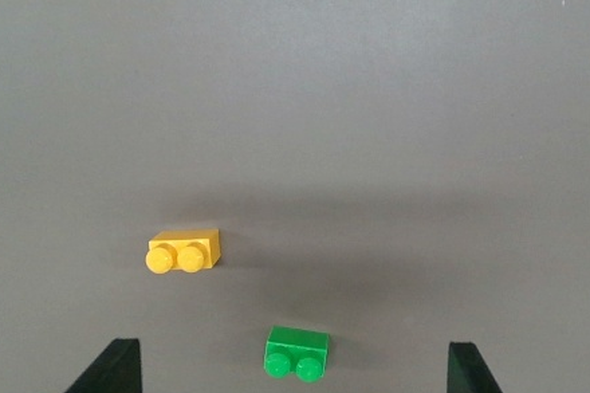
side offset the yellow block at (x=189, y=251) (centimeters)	12.6 to the left
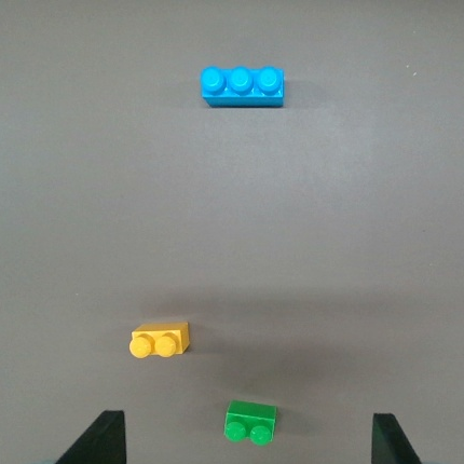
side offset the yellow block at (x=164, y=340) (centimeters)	12.6 to the left
